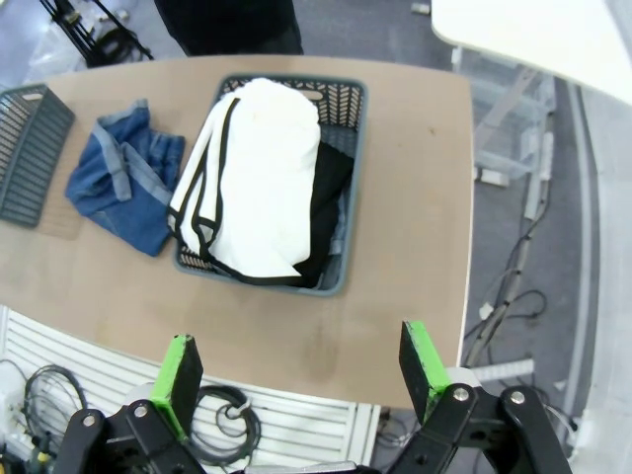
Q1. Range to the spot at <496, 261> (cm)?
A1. Approx. 140.5cm

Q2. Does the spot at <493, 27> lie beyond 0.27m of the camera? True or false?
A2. True

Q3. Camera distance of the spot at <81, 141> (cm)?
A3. Approx. 63.8cm

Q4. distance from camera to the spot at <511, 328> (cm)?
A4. Approx. 133.6cm

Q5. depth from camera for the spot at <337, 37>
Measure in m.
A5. Approx. 1.677m

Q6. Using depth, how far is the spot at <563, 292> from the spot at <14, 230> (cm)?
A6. Approx. 197.2cm

